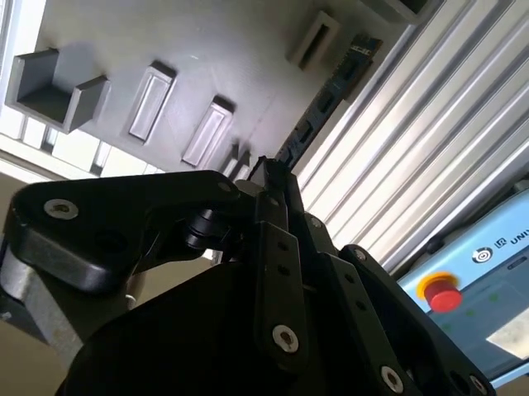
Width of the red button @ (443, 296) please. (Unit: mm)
I'd put it at 27 millimeters.
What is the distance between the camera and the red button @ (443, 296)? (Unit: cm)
Roughly 28.6 centimeters from the viewpoint.
